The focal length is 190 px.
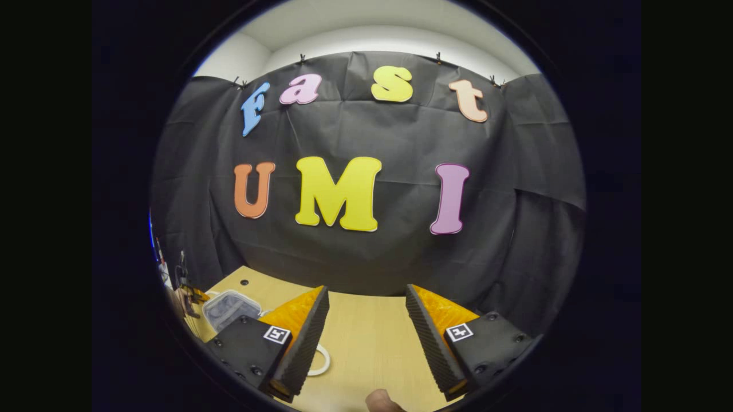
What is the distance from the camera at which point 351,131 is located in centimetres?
65.2

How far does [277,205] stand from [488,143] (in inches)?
39.11

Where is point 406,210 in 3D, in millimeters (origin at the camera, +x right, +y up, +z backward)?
(160, 52, -673)

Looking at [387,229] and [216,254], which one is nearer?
[387,229]

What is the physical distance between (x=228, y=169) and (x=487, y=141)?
52.20 inches

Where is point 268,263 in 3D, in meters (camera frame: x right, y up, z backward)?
(-0.475, -0.233, -0.837)

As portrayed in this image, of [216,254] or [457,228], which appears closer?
[457,228]

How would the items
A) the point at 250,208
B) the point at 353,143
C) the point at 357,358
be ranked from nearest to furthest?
the point at 357,358
the point at 353,143
the point at 250,208

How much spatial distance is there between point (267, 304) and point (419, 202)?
0.77 metres

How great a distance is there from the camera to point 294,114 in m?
0.66

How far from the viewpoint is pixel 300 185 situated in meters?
0.72

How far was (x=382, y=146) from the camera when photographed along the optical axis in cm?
64.8

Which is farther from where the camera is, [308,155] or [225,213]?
[225,213]

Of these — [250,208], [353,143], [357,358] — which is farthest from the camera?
[250,208]

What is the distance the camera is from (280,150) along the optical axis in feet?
2.35

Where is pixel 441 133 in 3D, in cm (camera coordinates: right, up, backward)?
(31.8, 41.2, -63.1)

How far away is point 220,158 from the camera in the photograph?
81.3 centimetres

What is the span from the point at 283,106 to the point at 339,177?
1.718 feet

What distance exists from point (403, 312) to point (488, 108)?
1179 millimetres

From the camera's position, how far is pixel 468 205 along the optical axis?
687mm

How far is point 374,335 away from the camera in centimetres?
56.8

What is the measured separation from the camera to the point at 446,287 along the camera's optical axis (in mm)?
784

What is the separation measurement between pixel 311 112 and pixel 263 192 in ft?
1.50
